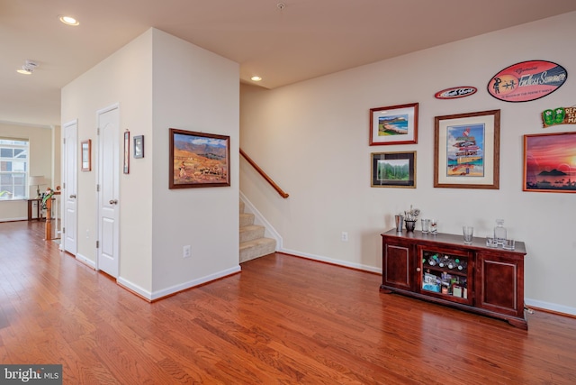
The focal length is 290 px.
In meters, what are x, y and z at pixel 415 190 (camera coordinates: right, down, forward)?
(1.54, -0.02, 3.54)

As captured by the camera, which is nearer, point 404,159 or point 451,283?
point 451,283

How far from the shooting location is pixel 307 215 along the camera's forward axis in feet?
15.0

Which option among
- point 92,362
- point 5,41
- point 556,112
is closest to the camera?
point 92,362

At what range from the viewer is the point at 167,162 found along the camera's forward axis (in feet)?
10.2

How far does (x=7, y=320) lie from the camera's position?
2535 mm

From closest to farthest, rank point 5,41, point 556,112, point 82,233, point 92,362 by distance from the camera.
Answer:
point 92,362
point 556,112
point 5,41
point 82,233

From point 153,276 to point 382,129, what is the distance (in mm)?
3165

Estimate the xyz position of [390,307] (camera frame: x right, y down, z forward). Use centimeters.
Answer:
(100, 112, 287)

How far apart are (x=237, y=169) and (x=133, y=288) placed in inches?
70.7

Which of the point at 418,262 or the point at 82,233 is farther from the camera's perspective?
the point at 82,233

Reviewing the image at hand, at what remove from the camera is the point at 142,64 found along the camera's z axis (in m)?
3.06

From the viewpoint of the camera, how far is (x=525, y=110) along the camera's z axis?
287cm

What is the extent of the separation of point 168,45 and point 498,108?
3452 millimetres

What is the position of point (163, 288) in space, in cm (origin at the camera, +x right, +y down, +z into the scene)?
(-131, 101, 308)

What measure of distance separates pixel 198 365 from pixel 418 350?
157cm

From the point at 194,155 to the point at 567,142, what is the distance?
144 inches

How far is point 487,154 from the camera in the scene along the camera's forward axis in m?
3.05

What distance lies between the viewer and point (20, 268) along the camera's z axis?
3955 mm

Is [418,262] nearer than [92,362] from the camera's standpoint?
No

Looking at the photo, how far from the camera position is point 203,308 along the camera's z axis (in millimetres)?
2816

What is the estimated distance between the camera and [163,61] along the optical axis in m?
3.02

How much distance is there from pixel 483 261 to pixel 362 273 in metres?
1.52
